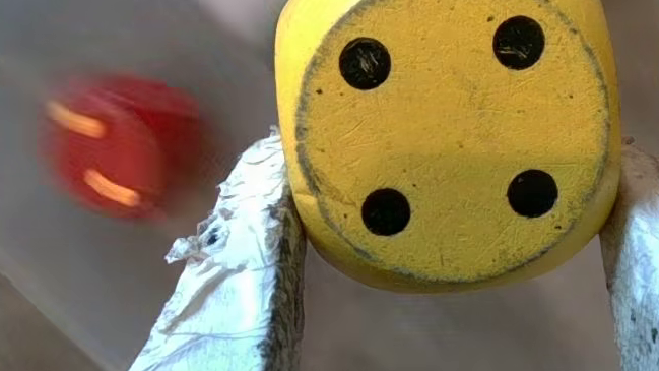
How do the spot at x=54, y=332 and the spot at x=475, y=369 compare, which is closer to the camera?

The spot at x=475, y=369 is closest.

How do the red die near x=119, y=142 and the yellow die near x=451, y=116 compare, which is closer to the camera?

The yellow die is closest.

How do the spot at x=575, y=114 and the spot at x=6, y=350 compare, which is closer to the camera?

The spot at x=575, y=114 is closest.

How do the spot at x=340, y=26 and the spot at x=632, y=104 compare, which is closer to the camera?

The spot at x=340, y=26 is closest.

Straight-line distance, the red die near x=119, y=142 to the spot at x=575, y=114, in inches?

About 8.5 inches.

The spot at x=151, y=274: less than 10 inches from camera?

no

